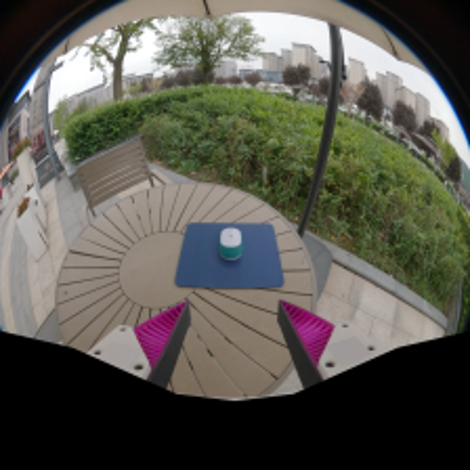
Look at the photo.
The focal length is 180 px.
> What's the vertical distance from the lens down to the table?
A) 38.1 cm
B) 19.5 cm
A
